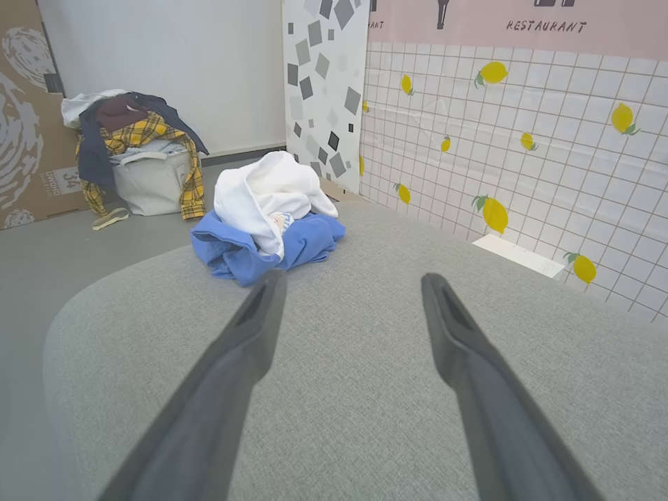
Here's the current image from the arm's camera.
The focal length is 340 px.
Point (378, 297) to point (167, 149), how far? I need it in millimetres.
Roughly 1240 millimetres.
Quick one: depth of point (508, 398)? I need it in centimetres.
About 6.6 centimetres from the camera.
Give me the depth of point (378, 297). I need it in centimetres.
Point (378, 297) sits about 37.8 centimetres away.
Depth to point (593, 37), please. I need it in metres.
I'd estimate 0.677 metres.
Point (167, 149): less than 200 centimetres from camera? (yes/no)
yes
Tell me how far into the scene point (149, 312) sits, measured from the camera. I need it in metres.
Maybe 0.382 metres.
